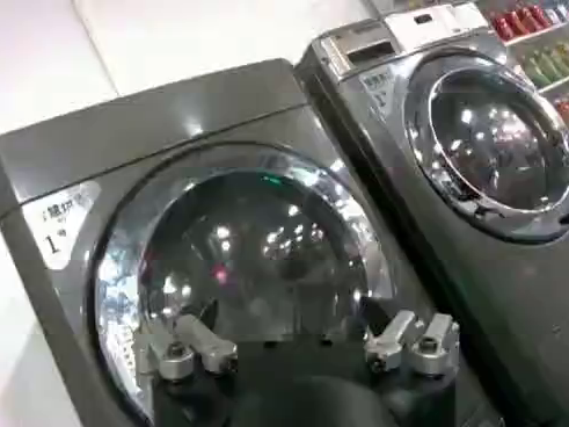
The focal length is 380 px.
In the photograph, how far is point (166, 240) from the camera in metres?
0.673

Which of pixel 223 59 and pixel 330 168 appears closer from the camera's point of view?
pixel 330 168

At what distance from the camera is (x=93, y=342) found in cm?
58.4

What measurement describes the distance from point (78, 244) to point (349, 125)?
2.173 ft

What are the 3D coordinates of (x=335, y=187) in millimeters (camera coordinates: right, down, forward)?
(105, -54, 798)

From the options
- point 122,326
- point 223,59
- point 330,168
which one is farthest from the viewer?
point 223,59

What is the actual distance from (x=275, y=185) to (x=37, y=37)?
5.144ft

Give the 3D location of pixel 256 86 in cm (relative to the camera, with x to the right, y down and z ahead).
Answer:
(-6.6, -29.7, 89.4)

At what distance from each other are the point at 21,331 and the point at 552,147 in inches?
69.70

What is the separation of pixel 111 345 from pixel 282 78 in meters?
0.691

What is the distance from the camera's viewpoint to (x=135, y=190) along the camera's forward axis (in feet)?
2.178

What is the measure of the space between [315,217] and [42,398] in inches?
44.73

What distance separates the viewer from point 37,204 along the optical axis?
61.6 cm

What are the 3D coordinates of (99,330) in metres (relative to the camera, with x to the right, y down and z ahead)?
(-0.289, 0.181, 0.583)

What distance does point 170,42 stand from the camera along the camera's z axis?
1.870 metres

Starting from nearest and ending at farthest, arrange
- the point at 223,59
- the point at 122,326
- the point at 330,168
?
the point at 122,326, the point at 330,168, the point at 223,59

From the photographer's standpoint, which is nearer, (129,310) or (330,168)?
(129,310)

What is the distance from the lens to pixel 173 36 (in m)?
1.887

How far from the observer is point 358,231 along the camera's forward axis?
0.790 metres

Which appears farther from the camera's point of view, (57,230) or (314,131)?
(314,131)

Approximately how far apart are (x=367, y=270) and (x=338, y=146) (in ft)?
0.998

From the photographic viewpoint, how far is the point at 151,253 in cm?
64.7

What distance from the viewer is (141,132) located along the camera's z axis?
736 mm
